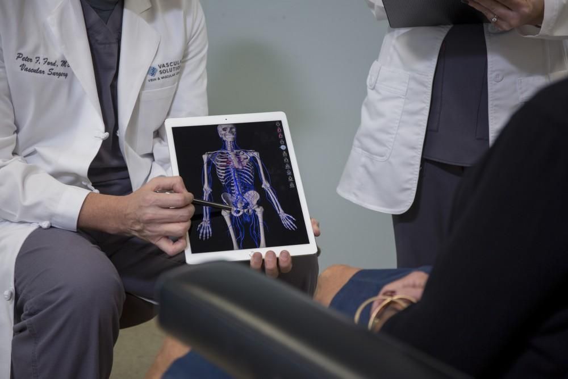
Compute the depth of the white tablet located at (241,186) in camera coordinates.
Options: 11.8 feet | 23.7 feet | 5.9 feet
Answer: 5.9 feet
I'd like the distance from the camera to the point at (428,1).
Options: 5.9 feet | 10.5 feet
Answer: 5.9 feet
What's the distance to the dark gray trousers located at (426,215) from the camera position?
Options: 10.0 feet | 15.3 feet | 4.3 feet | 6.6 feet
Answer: 6.6 feet
